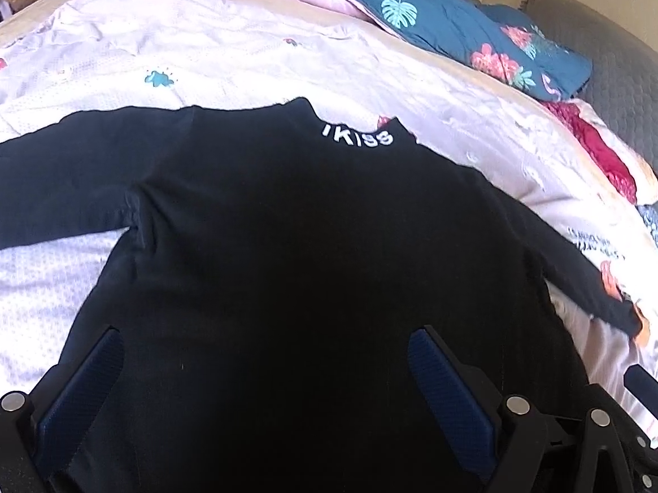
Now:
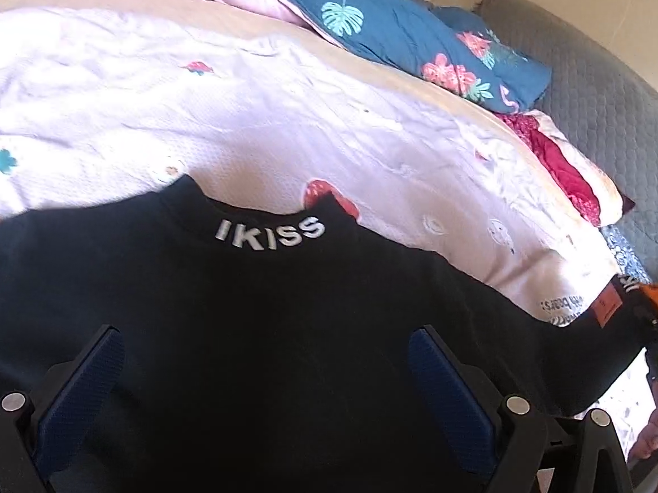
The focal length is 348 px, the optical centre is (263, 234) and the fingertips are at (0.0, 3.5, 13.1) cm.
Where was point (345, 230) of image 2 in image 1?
[408, 143]
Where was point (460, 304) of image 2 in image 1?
[497, 205]
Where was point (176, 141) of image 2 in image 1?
[287, 83]
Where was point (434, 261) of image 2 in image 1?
[475, 173]
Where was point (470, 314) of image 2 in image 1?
[505, 213]
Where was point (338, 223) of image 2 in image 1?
[403, 137]
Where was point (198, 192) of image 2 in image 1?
[310, 107]
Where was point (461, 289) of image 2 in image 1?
[497, 197]
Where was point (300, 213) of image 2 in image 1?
[375, 131]
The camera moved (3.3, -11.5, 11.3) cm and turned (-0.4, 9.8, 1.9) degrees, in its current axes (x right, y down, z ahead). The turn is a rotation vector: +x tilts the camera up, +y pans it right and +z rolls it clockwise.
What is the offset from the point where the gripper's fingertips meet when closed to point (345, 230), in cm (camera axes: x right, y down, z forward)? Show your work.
Match in image 1: (408, 143)
Lens distortion: too large to triangulate
Estimated depth ≈ 29.6 cm
Right of the camera = (x - centre x) × depth / focal length = (345 - 263) × 29.6 / 348 = 7.0 cm
Down from the camera = (y - centre y) × depth / focal length = (230 - 234) × 29.6 / 348 = -0.3 cm
Offset = (right, down, depth) - fingertips = (7.0, -0.3, 29.6) - (0.0, 3.5, 13.1) = (7.0, -3.8, 16.5) cm
Would closing now pinch that exact spot? no
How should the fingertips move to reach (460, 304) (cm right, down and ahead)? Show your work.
Match in image 1: (497, 205)
Lens distortion: too large to triangulate
Estimated depth ≈ 27.7 cm
Right of the camera ≈ 18.0 cm
Down from the camera ≈ 6.3 cm
Offset = (right, down, depth) - fingertips = (18.0, 6.3, 27.7) - (0.0, 3.5, 13.1) = (18.0, 2.8, 14.6) cm
Would closing now pinch that exact spot? no
